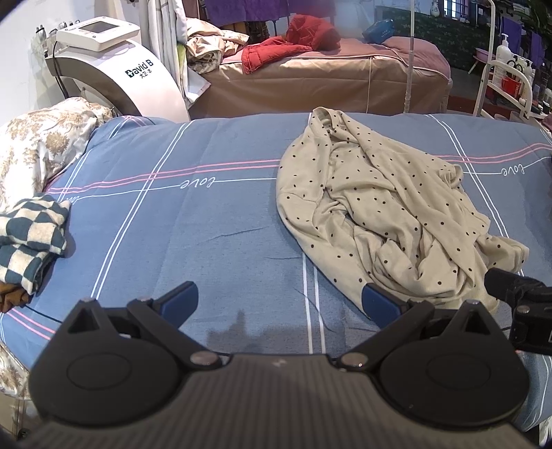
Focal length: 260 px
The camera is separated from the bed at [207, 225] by 367 millimeters.
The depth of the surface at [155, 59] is 855 millimeters.
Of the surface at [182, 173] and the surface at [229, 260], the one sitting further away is the surface at [182, 173].
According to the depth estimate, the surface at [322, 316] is 264 millimeters from the camera.
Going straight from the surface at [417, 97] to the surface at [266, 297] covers 1199 millimeters.
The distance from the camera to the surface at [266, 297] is 285 millimeters.
